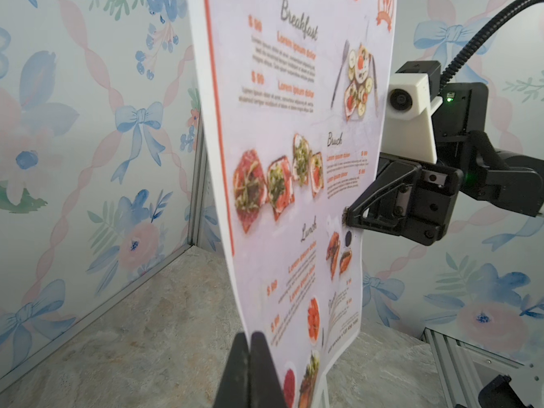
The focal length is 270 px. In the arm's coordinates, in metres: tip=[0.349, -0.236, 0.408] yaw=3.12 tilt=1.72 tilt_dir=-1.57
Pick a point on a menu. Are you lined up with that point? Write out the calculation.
Menu: pixel (293, 21)
Going straight down, the gripper lands: below the image
Error right in the image ≈ 0.003 m
Error up in the image ≈ 0.051 m
Image right, in the arm's axes = (cos(yaw), sin(yaw)) = (cos(3.12), sin(3.12)) = (-1.000, 0.022)
Image up, in the arm's axes = (-sin(yaw), cos(yaw)) = (-0.022, -1.000)
Move = error right × image right + error up × image up = 0.003 × (-1.000, 0.022) + 0.051 × (-0.022, -1.000) = (-0.004, -0.051) m
Target = tip + move = (0.349, -0.236) + (-0.004, -0.051) = (0.345, -0.287) m
Distance to move = √((-0.004)² + (-0.051)²) = 0.051 m
Lined up (within 0.02 m)? 0.051 ≥ 0.02, so no
